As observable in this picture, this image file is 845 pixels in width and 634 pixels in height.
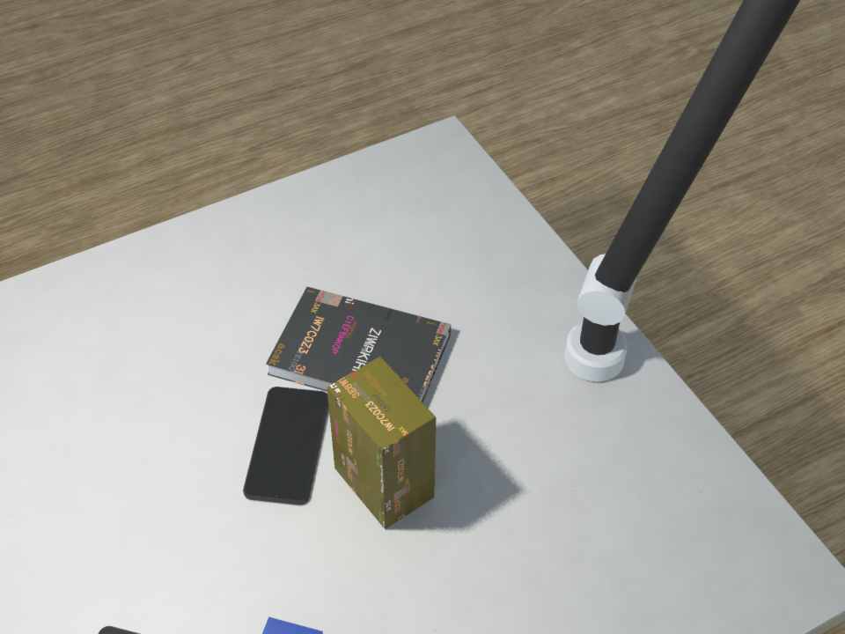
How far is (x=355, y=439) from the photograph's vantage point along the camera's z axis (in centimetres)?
120.8

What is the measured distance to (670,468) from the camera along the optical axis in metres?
1.322

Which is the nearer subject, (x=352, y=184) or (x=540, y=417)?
(x=540, y=417)

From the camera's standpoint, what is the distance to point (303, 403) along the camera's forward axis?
53.73 inches

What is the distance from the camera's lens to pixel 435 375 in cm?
140.2

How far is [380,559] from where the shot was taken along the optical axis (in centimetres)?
124.8

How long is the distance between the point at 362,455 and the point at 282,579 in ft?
0.510

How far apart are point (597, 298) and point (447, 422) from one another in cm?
22.2

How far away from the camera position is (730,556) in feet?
4.108

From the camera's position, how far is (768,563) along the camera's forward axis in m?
1.248

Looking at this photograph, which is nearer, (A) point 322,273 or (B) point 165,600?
(B) point 165,600

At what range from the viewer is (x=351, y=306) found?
1.440 metres

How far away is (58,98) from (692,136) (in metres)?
2.014

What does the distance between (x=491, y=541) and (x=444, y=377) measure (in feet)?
0.724

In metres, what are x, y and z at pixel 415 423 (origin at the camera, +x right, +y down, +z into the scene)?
(-0.007, 0.105, 1.173)

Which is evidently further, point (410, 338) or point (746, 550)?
point (410, 338)

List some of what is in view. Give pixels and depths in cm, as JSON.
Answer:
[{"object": "book", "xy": [354, 340], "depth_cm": 140.7}]

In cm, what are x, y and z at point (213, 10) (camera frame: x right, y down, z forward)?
(-52.1, -76.4, 297.8)
